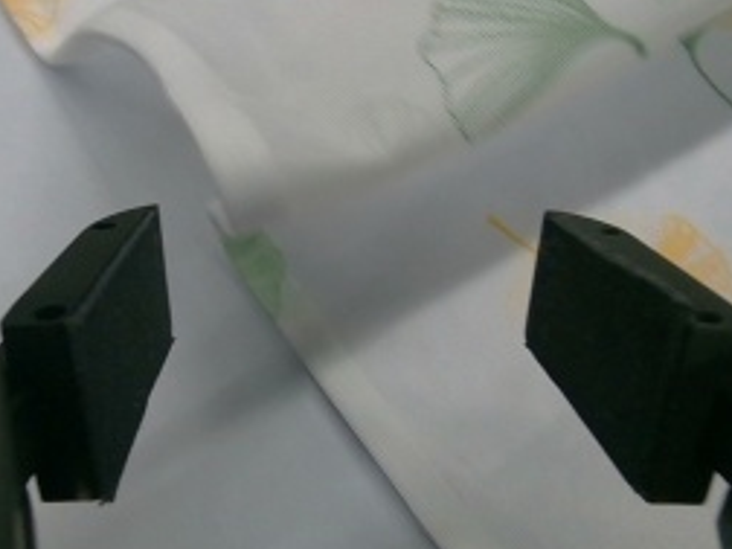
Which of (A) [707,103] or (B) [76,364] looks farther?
(A) [707,103]

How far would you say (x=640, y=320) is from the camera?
0.086m

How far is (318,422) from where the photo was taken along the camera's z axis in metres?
0.141

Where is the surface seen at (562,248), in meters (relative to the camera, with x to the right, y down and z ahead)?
(0.030, -0.004, 0.102)

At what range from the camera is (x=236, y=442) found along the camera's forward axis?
13.8cm

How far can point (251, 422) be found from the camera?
0.140 m

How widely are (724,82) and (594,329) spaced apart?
141 mm

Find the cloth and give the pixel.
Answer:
[390, 65]

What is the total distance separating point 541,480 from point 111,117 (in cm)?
14.7

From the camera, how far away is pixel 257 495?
13.3cm

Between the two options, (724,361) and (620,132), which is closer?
(724,361)

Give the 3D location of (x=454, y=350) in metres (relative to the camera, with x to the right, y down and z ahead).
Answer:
(0.020, 0.018, 0.149)

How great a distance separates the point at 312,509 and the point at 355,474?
1.2 centimetres

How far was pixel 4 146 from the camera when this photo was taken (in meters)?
0.169

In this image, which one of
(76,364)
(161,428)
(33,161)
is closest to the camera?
(76,364)

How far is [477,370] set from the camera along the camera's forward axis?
5.79 inches

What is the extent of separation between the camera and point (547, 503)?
5.31 inches
